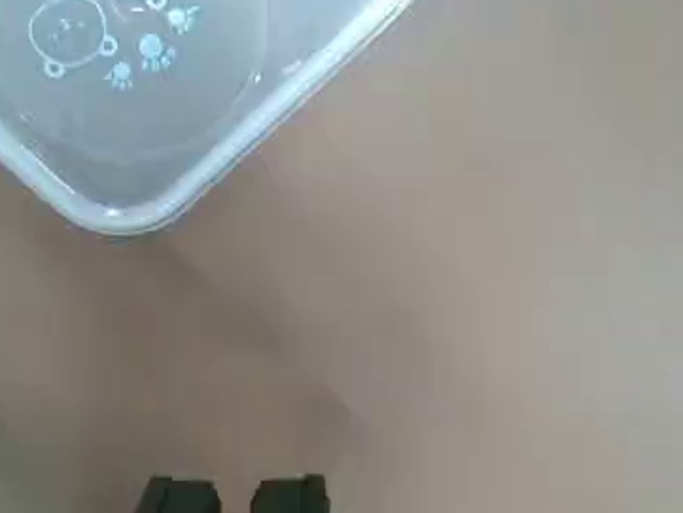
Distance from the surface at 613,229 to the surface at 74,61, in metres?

Estimated: 0.202 m.

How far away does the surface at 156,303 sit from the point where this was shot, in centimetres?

Roughly 26.5 cm from the viewpoint.

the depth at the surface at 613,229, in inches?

11.1 in, roughly.

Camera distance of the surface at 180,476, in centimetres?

Roughly 29.2 cm from the viewpoint.

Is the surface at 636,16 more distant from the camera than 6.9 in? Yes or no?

yes

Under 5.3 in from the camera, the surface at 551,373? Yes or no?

no

